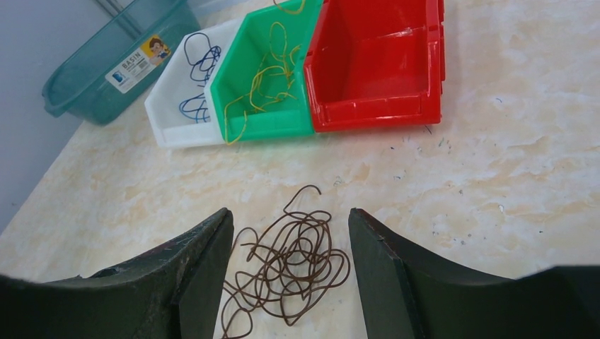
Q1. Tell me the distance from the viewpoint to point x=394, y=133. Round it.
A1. about 12 inches

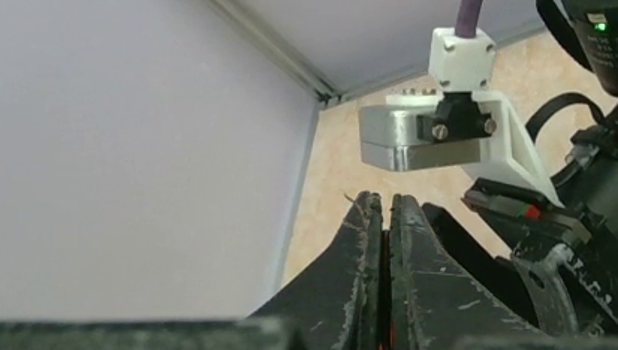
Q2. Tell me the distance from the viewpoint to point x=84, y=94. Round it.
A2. about 32 inches

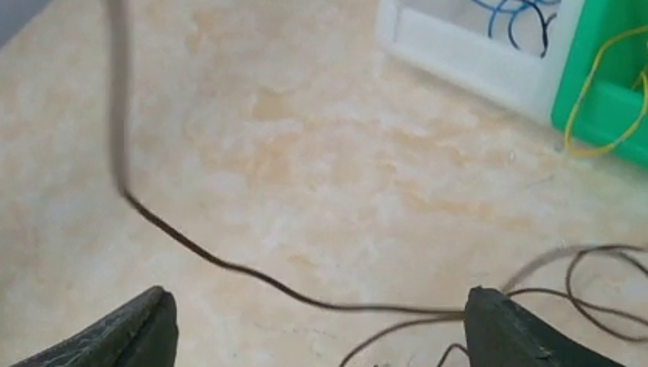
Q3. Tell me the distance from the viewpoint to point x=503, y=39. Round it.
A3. about 15 inches

